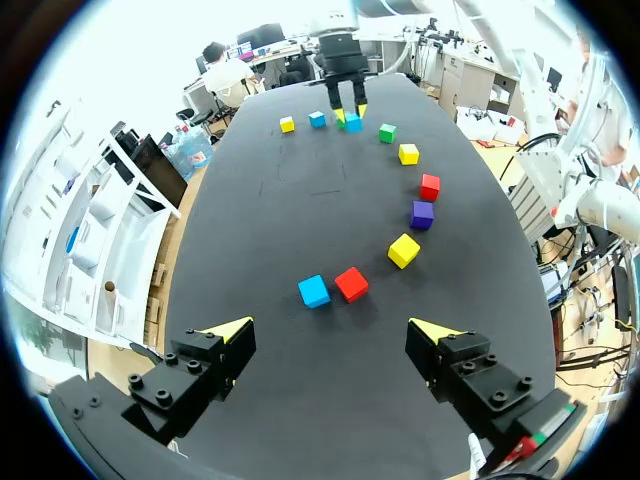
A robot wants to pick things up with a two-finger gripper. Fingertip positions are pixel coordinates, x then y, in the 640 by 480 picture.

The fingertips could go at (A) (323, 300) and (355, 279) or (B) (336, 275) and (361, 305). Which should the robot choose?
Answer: B

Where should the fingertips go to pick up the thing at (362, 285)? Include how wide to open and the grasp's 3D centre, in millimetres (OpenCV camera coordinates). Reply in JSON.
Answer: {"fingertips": [[335, 299], [366, 276]], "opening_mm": 51, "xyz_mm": [29, 56, 271]}

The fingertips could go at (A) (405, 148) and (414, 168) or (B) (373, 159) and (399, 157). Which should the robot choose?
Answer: A

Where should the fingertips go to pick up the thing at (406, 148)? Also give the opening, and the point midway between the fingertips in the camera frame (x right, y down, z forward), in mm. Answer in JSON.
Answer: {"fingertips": [[395, 158], [419, 157]], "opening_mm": 52, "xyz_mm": [154, -172, 371]}

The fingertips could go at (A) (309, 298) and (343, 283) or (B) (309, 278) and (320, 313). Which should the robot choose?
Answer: B

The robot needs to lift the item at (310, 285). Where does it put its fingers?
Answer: [[305, 279], [327, 310]]

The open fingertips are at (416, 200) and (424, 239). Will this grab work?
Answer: Yes

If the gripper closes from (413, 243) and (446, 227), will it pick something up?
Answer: No

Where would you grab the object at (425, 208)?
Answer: [[403, 217], [435, 219]]

